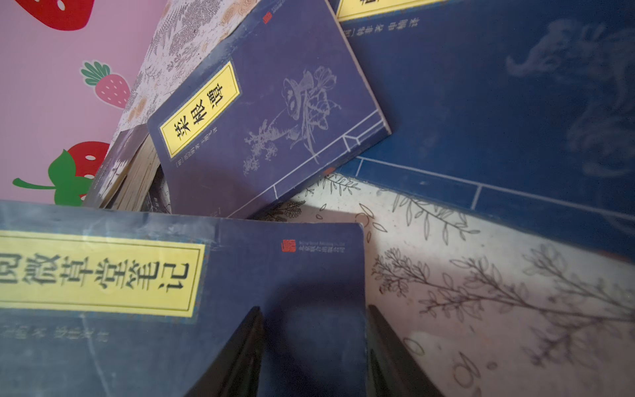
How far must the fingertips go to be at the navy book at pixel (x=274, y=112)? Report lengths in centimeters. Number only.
11.1
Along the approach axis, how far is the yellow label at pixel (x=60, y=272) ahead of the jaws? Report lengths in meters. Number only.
0.012
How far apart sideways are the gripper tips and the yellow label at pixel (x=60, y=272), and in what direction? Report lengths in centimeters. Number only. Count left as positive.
+11.0
